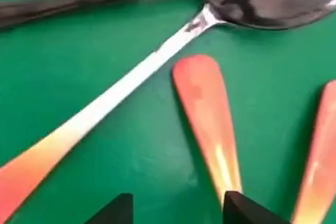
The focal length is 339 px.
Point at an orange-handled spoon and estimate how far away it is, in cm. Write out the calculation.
Pixel: (209, 140)
Opposite edges: (193, 133), (232, 120)
Size in pixels = sqrt((232 - 193)^2 + (133 - 120)^2) = 41 px
True size: about 1.5 cm
Depth = focal length * true size / size in pixels = 339 * 1.5 / 41 = 12.4 cm
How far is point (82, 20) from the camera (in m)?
0.121
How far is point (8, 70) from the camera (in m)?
0.117
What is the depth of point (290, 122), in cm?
13.4
